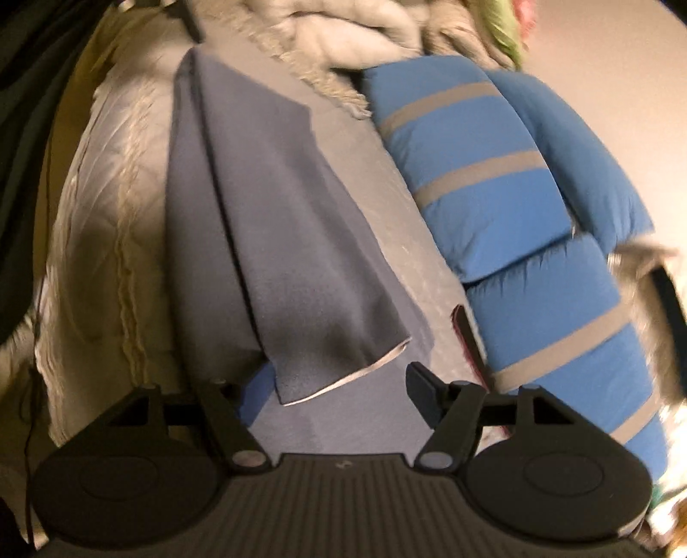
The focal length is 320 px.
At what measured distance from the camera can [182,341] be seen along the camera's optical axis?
13.1cm

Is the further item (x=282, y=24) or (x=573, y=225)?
(x=573, y=225)

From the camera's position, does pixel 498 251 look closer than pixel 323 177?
No

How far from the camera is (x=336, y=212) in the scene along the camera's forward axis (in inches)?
9.20

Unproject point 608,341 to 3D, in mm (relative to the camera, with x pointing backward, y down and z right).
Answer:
(-429, 96, 498)

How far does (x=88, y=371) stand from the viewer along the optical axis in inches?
4.14

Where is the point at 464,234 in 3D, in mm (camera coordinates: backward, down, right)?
(-570, -106, 236)

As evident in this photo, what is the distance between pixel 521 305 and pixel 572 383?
178mm

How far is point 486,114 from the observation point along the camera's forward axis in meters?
0.583

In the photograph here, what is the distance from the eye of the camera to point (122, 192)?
0.151 m

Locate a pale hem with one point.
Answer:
(347, 379)

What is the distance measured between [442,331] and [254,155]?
1.100ft

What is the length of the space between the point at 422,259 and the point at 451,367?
15.7 cm

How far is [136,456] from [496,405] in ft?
0.307

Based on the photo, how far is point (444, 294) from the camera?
0.485m

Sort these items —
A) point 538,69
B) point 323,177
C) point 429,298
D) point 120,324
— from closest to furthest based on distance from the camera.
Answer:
point 120,324 → point 323,177 → point 429,298 → point 538,69

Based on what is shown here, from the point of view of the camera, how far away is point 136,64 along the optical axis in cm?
20.5

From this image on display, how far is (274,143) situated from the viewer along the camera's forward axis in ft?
0.733
